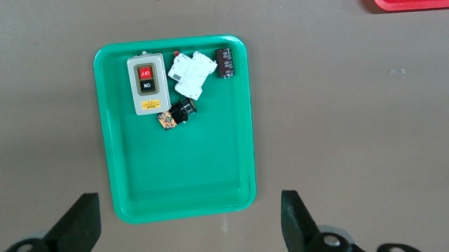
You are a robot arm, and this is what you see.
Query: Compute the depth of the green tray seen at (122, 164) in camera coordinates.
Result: Roughly 0.562 m from the viewpoint.
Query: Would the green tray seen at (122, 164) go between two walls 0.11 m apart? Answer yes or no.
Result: No
